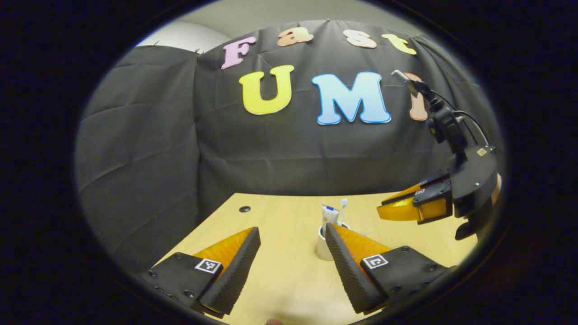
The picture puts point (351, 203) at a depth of 56 cm.
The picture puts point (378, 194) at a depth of 60 cm.
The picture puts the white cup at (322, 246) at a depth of 30 cm.
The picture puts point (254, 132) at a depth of 81 cm.
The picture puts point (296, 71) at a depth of 71 cm.
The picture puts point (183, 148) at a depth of 75 cm.
